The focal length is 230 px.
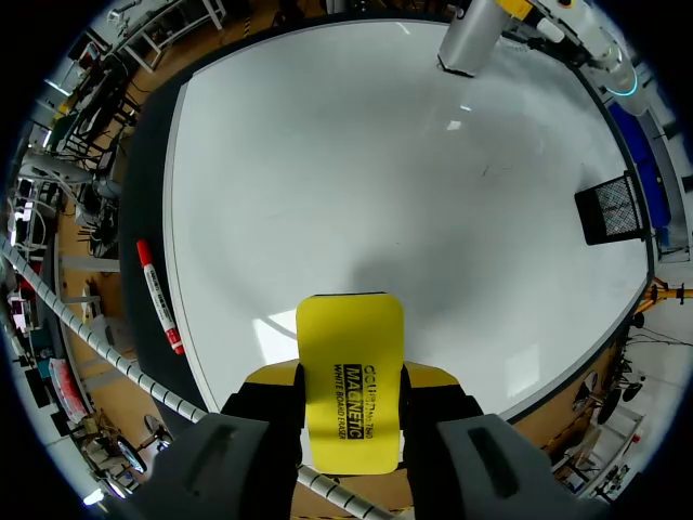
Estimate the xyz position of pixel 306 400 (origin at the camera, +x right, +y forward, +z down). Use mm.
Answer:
(-21, 89, 61)

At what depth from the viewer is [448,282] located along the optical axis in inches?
7.09

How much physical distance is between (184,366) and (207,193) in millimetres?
191

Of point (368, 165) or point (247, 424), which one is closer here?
point (247, 424)

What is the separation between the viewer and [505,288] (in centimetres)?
17.8

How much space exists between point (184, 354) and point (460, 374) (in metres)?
0.283

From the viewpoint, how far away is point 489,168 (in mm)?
184

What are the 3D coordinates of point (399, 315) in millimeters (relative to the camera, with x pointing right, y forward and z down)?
(20, 97, 22)

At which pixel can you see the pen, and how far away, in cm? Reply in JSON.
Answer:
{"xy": [158, 298], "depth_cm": 18.4}

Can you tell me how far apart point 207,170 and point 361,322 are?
0.224 m

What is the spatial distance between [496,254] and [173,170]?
1.191 ft

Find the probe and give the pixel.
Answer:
(471, 38)

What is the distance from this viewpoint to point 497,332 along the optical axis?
6.96 inches

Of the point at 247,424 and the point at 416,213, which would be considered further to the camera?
the point at 416,213

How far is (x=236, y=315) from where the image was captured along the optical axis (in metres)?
0.184

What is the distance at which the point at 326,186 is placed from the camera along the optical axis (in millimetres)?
187

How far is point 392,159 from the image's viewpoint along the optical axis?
18.7 cm

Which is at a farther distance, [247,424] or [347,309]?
[347,309]

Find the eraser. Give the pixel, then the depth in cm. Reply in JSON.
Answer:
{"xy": [350, 378], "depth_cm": 9.0}

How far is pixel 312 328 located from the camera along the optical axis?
94 mm
